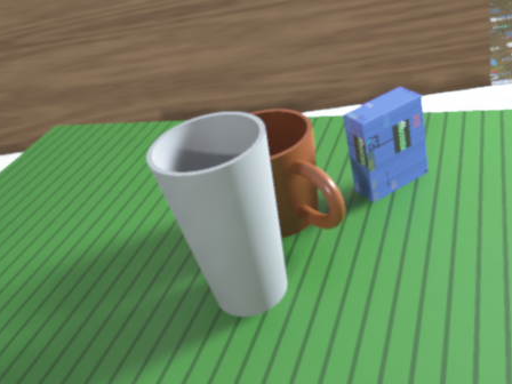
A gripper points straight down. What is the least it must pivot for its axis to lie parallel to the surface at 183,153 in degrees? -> Approx. 5°
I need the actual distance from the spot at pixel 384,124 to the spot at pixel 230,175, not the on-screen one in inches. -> Approx. 6 inches
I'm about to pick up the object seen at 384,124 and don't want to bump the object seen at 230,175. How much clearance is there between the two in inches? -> Approx. 3 inches
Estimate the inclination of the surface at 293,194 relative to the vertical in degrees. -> Approx. 6°
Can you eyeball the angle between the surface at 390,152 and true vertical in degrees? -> Approx. 0°
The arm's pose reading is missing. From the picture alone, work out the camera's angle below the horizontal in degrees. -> Approx. 33°
